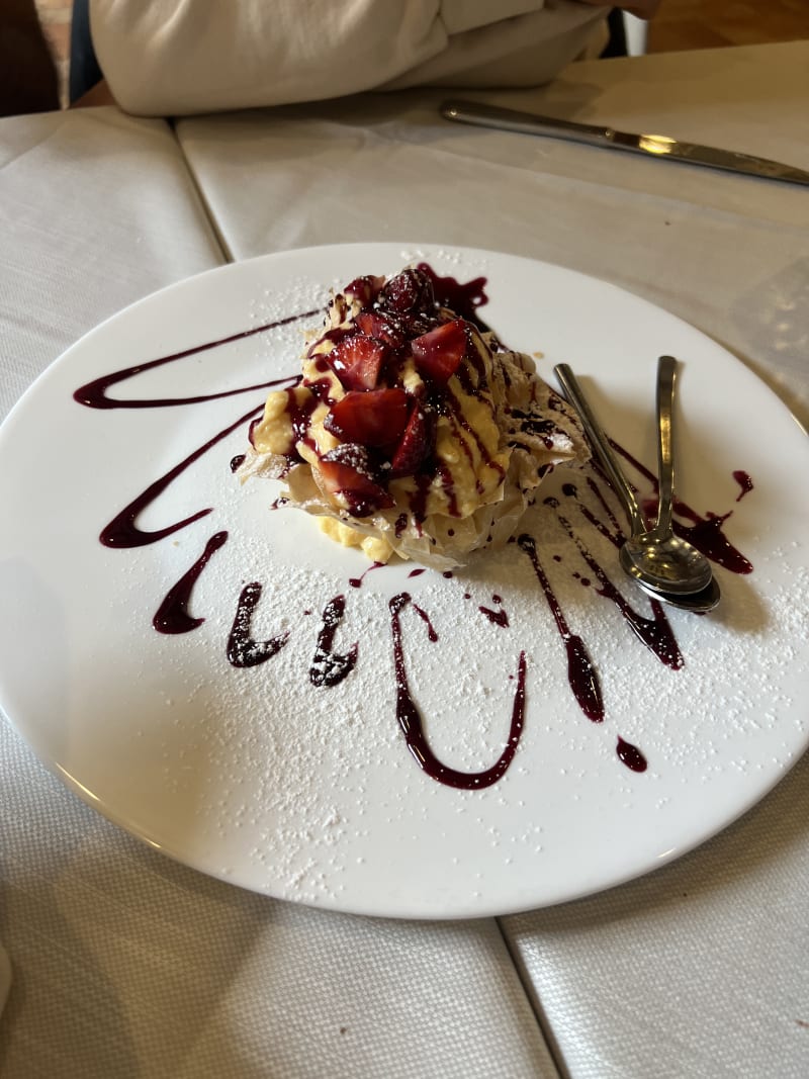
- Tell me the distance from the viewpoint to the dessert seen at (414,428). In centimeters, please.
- 36.7 centimeters
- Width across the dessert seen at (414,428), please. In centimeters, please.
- 11.0 centimeters
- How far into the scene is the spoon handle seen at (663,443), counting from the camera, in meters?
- 0.429 meters
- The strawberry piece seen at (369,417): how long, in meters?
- 0.028 meters
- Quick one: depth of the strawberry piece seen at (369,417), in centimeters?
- 37.0 centimeters
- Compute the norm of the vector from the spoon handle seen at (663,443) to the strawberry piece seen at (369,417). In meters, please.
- 0.127 meters
